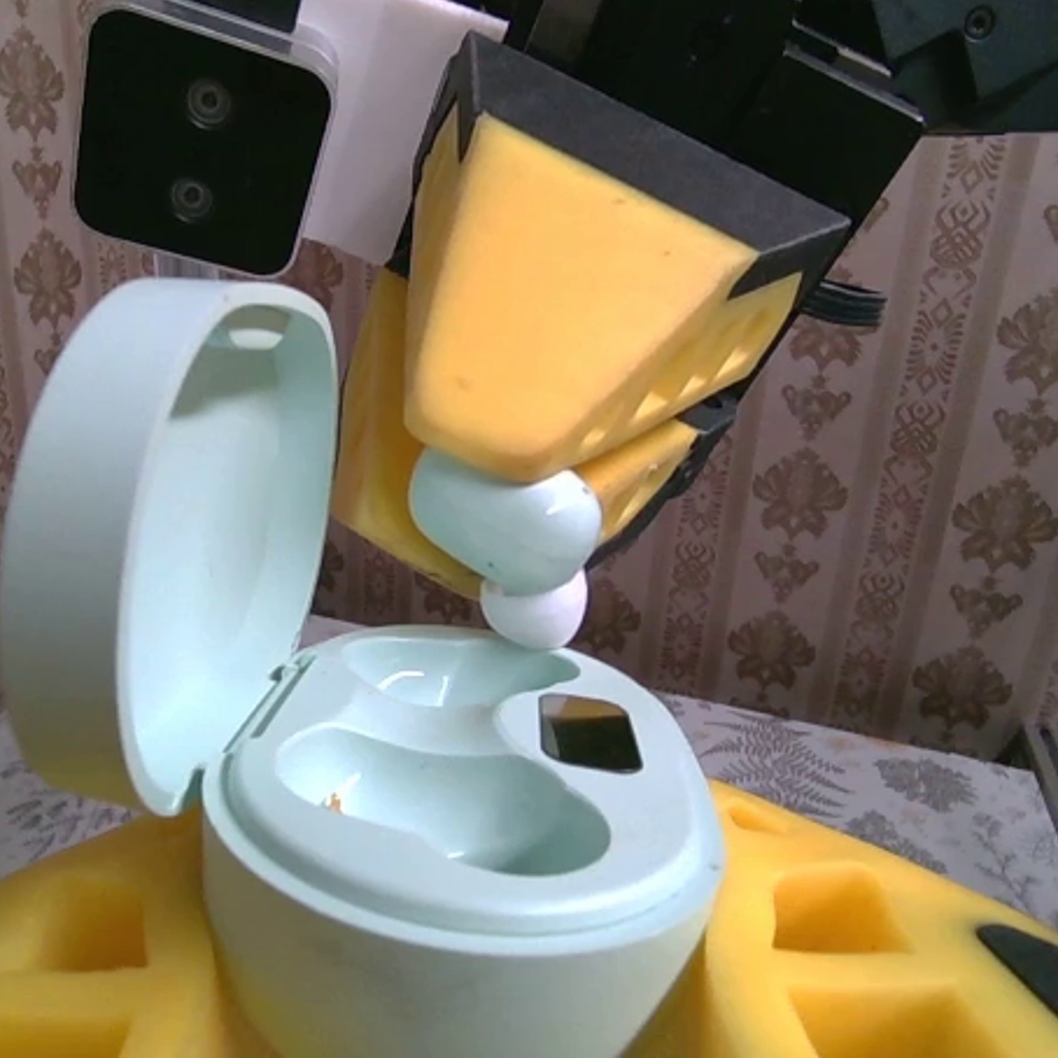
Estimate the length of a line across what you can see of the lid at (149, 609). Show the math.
Actual span ≈ 3.5 cm
Endpoints: (113, 800), (212, 283)
Apparent span = √((212 - 113)² + (800 - 283)²) = 526 px
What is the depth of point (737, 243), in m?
0.096
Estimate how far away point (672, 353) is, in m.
0.098
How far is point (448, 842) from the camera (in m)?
0.072
